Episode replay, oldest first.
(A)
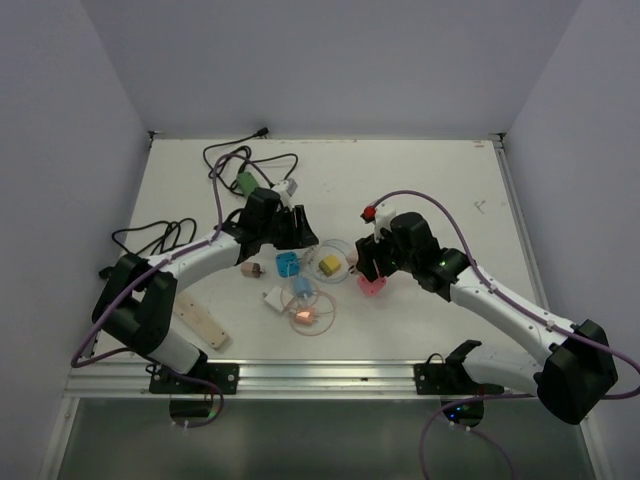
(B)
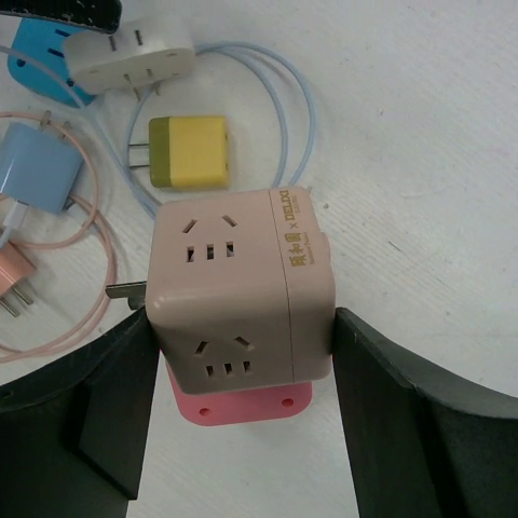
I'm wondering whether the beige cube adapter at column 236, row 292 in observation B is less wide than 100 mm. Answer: yep
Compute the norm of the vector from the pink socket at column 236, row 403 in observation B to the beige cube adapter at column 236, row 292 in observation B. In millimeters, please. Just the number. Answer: 72
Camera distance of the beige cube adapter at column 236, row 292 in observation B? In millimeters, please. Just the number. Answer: 122
